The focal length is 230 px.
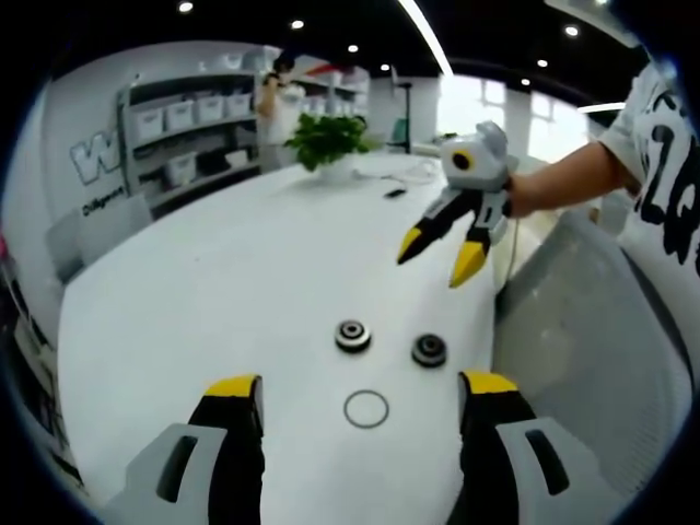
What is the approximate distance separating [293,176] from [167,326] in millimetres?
1004

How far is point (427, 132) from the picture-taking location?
4.185 meters

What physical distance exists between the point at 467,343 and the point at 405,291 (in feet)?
0.421

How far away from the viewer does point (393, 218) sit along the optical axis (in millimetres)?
598

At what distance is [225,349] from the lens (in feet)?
0.842

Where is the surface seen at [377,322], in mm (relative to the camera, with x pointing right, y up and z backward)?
(29, -72, -303)

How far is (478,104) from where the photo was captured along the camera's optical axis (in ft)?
11.238

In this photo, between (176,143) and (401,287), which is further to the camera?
(176,143)

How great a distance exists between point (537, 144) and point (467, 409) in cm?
542.9

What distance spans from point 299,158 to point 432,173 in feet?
2.393

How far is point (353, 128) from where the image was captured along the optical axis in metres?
0.774

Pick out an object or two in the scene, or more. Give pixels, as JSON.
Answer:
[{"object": "thin black rubber ring", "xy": [349, 409]}]

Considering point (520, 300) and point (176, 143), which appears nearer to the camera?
point (520, 300)

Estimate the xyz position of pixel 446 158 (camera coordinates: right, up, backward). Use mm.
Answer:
(106, 129, -234)

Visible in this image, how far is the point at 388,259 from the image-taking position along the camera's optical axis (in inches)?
16.86

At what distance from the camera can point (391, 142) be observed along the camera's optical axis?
193.6cm

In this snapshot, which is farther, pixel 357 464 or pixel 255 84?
pixel 255 84

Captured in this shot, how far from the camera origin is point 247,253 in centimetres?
46.0
